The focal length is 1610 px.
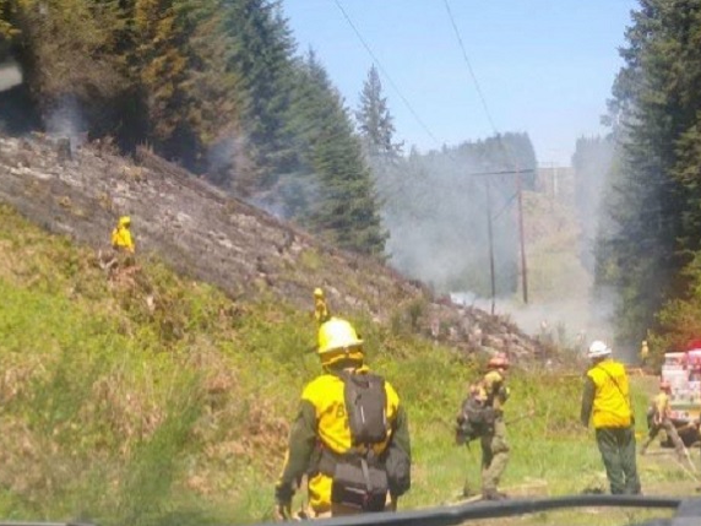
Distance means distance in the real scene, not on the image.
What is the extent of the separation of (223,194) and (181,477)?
39.5 meters

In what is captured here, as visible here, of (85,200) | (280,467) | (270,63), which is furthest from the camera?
(270,63)

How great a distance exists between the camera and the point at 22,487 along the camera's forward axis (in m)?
10.3

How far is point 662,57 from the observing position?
49814mm

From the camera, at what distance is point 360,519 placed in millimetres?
4211

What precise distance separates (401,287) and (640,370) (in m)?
7.70

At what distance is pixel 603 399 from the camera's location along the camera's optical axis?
15344 millimetres

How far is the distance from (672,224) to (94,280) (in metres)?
26.3

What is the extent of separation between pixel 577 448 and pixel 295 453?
16669mm

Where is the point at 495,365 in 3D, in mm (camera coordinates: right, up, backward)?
(1475, -1045, -16321)

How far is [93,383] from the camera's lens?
13264 mm

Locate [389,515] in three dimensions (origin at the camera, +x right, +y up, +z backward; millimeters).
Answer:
(103, -673, -4288)

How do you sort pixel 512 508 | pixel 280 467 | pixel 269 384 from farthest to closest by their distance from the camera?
pixel 269 384 → pixel 280 467 → pixel 512 508

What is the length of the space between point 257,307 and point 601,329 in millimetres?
34419

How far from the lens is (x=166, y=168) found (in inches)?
1957

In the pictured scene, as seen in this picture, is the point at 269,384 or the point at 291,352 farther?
the point at 291,352

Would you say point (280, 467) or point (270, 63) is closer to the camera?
point (280, 467)

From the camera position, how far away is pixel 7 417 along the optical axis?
10947mm

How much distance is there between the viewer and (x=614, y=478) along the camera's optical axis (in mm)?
15039

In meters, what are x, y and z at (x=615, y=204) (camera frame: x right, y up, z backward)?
(9.32, 2.07, -56.41)

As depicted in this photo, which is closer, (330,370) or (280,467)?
(330,370)

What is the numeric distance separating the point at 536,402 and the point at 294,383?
513cm

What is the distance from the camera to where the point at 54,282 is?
2925 centimetres
